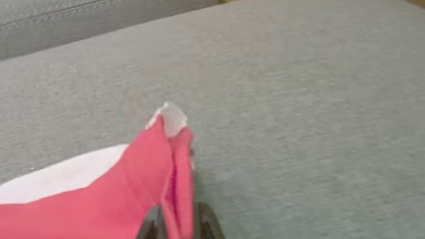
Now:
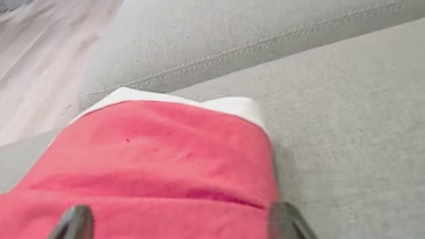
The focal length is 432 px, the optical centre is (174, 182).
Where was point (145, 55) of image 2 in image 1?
out of view
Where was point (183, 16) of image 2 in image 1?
out of view
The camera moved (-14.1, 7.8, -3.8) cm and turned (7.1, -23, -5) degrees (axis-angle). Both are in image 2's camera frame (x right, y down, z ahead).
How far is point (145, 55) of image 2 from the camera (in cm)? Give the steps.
In image 1: out of view, so can't triangulate
Depth ~ 56.7 cm
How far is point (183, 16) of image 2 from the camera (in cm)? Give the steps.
In image 1: out of view, so can't triangulate
Depth ~ 58.8 cm
